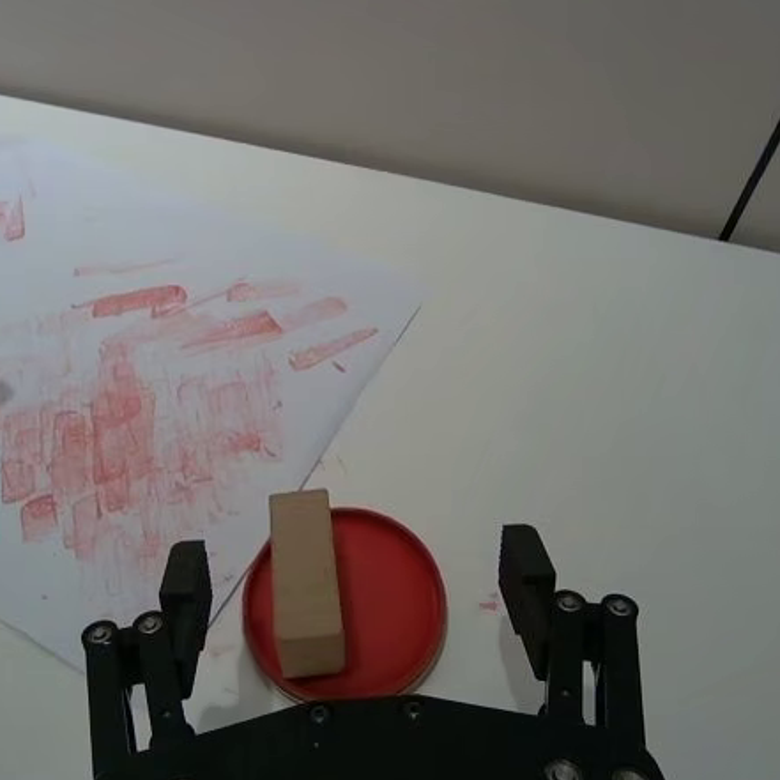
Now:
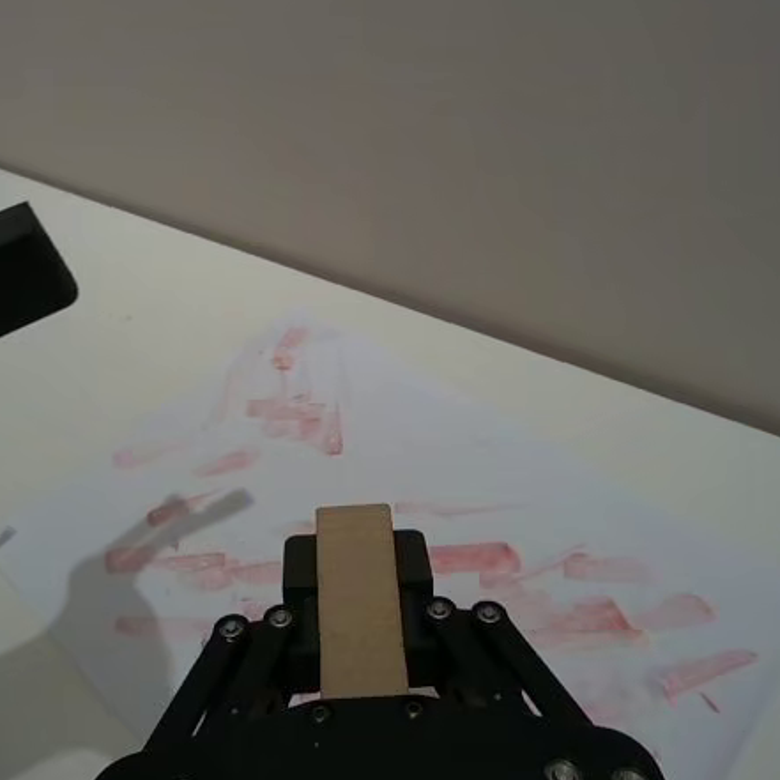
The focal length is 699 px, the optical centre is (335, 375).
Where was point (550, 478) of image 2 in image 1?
[217, 231]
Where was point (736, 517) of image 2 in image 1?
[371, 238]
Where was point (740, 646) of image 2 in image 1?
[366, 326]
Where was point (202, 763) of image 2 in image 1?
on the gripper
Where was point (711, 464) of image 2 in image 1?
[354, 203]
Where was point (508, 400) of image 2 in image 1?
[182, 177]
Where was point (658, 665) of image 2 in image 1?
[301, 350]
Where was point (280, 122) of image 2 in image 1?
out of view
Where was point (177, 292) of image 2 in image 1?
out of view
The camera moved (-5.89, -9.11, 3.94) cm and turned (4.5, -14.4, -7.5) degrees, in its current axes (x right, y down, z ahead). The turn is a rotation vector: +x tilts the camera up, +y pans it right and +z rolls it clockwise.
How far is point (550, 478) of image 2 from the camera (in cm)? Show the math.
Same point in image 1: (217, 231)
Lens distortion: small
Corrected for the turn = (217, 231) rotated by (-4.5, 14.4, 7.5) degrees = (410, 286)
Parallax in y = 286 - 478 = -192 px
Pixels from centre = 286 - 375 = -89 px
Depth = (focal length * move down - pixels from centre * move ahead) / parallax = (699 * (-9.11) - (-89) * 3.94) / (-192) = (-6367.89 - (-350.66)) / (-192) = -6017.23 / (-192) = 31.3 cm
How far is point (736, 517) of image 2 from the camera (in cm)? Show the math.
Same point in image 1: (371, 238)
Lens distortion: small
Corrected for the turn = (371, 238) rotated by (-4.5, 14.4, 7.5) degrees = (566, 307)
Parallax in y = 307 - 517 = -210 px
Pixels from centre = 307 - 375 = -68 px
Depth = (focal length * move down - pixels from centre * move ahead) / parallax = (699 * (-9.11) - (-68) * 3.94) / (-210) = (-6367.89 - (-267.92)) / (-210) = -6099.97 / (-210) = 29.0 cm
